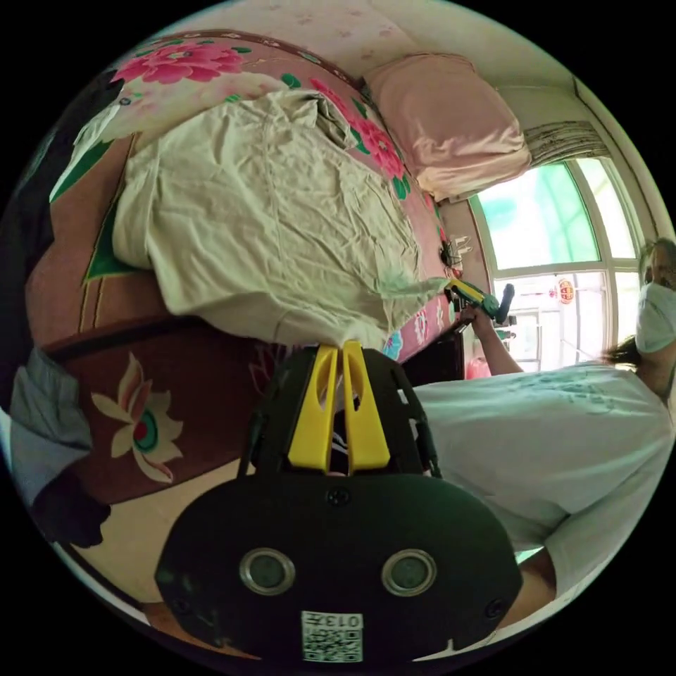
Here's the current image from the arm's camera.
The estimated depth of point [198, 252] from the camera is 184 mm.
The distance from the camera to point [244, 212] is 222 mm.
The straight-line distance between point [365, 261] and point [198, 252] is 350 mm.
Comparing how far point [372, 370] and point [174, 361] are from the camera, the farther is point [174, 361].
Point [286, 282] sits 287 mm from the camera.
